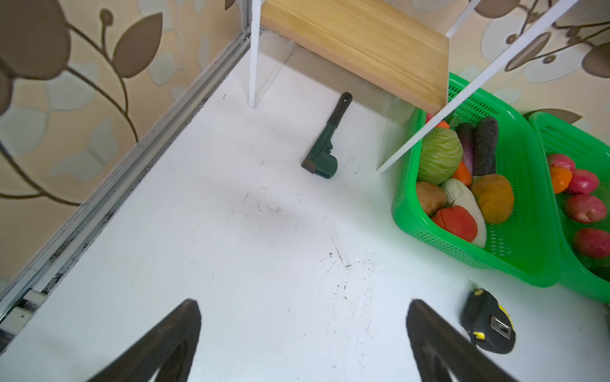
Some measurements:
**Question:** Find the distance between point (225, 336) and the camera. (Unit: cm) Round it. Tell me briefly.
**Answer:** About 27 cm from the camera.

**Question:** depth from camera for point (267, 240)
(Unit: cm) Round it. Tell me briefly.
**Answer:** It's about 33 cm away.

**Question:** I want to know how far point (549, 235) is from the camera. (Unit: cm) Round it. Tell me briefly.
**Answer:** 34 cm, roughly.

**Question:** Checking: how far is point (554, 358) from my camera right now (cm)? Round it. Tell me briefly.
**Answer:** 37 cm or so.

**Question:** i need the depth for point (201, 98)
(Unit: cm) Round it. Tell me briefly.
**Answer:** Its depth is about 43 cm.

